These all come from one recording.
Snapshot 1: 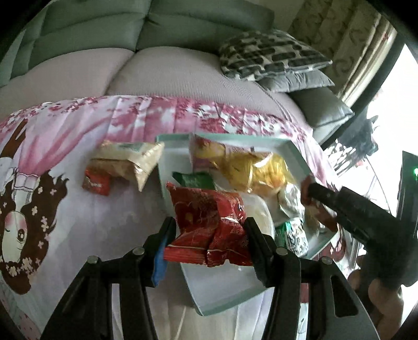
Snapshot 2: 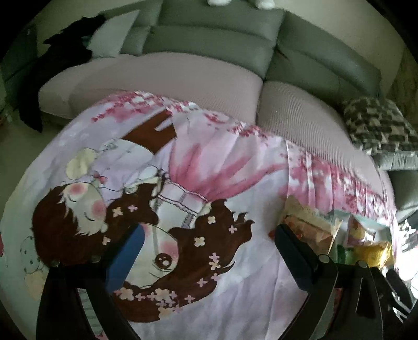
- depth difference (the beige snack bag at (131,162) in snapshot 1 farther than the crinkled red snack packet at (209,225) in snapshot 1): 5.2 cm
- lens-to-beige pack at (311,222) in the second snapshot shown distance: 17.2 cm
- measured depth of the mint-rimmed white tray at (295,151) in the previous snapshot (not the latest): 32.4 cm
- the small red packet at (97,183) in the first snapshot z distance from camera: 16.3 cm
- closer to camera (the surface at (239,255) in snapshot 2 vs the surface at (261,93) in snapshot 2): the surface at (239,255) in snapshot 2
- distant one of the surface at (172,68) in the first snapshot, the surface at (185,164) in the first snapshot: the surface at (172,68) in the first snapshot
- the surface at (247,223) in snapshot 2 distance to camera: 20.1 cm
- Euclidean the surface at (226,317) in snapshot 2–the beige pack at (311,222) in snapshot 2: 15.6 cm
